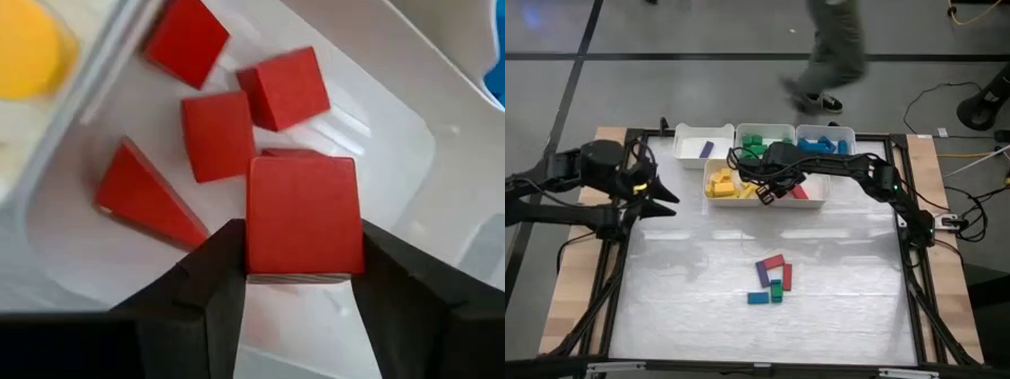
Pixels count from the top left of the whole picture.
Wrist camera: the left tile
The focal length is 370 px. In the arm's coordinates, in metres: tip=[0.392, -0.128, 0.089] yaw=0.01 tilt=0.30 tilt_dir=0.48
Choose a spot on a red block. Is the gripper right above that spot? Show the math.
Red block: at (304, 217)
Where the gripper would land: (298, 239)
Error right in the picture ≈ -0.004 m
Error up in the picture ≈ 0.011 m
Picture right, in the arm's axes = (cos(yaw), sin(yaw)) = (cos(0.01), sin(0.01)) = (1.000, 0.010)
Picture up, in the arm's axes = (-sin(yaw), cos(yaw)) = (-0.010, 1.000)
Move = error right × picture right + error up × picture up = -0.004 × (1.000, 0.010) + 0.011 × (-0.010, 1.000) = (-0.004, 0.011) m
Target = tip + move = (0.392, -0.128) + (-0.004, 0.011) = (0.388, -0.117) m
Distance to move = √((-0.004)² + 0.011²) = 0.012 m
Lined up (within 0.02 m)? 0.012 < 0.02, so yes
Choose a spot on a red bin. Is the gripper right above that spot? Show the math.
Red bin: at (396, 153)
Where the gripper would land: (298, 239)
Error right in the picture ≈ 0.099 m
Error up in the picture ≈ 0.006 m
Picture right, in the arm's axes = (cos(yaw), sin(yaw)) = (cos(0.01), sin(0.01)) = (1.000, 0.010)
Picture up, in the arm's axes = (-sin(yaw), cos(yaw)) = (-0.010, 1.000)
Move = error right × picture right + error up × picture up = 0.099 × (1.000, 0.010) + 0.006 × (-0.010, 1.000) = (0.099, 0.007) m
Target = tip + move = (0.392, -0.128) + (0.099, 0.007) = (0.491, -0.121) m
Distance to move = √(0.099² + 0.007²) = 0.099 m
Lined up (within 0.02 m)? 0.099 ≥ 0.02, so no
